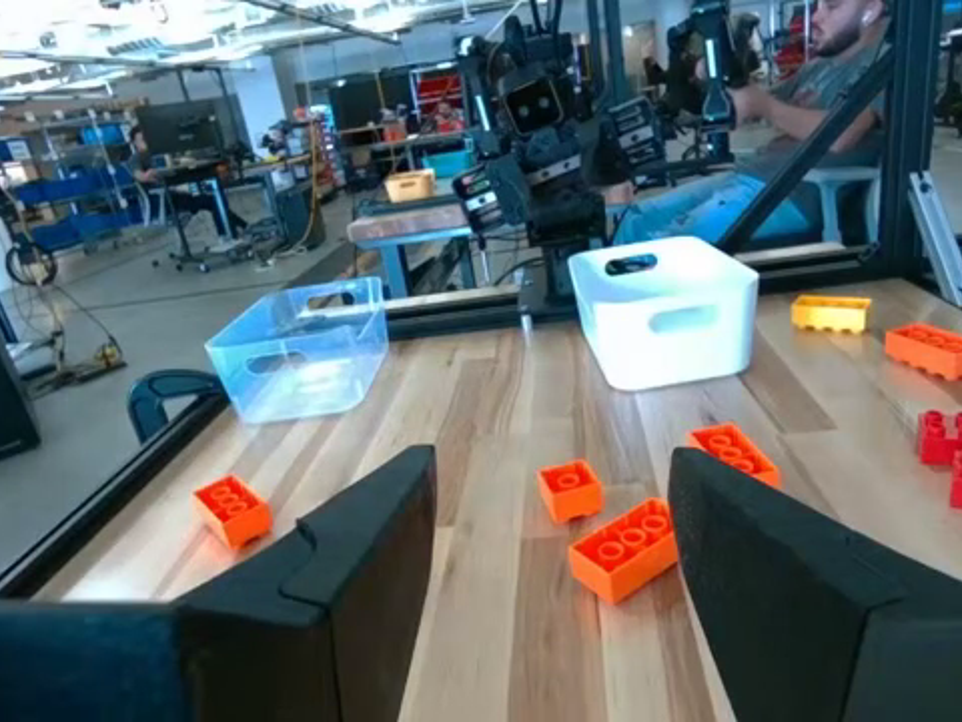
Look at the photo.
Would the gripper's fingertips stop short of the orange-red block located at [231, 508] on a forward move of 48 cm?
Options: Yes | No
No
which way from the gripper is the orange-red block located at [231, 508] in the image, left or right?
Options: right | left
left
